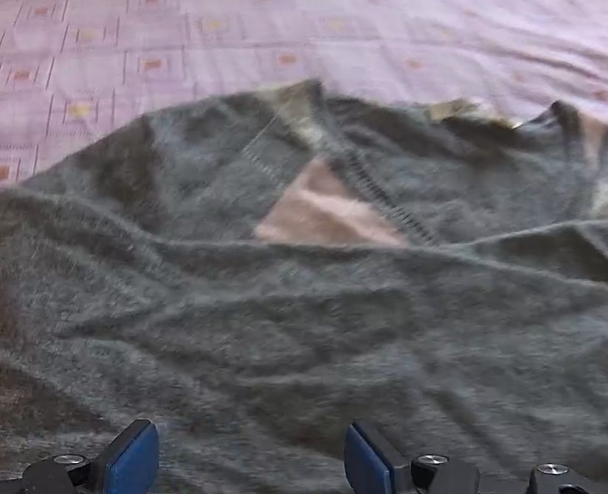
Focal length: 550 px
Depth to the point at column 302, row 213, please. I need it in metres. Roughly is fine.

It's roughly 0.25 m from the lens.

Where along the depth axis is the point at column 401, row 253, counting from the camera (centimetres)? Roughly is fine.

About 23 cm from the camera.

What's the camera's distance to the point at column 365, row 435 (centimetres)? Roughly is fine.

It's 12 cm away.

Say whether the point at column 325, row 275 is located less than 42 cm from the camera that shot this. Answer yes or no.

Yes

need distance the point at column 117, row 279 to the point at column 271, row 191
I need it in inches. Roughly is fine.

3 in or so.

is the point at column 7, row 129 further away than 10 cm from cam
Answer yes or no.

Yes

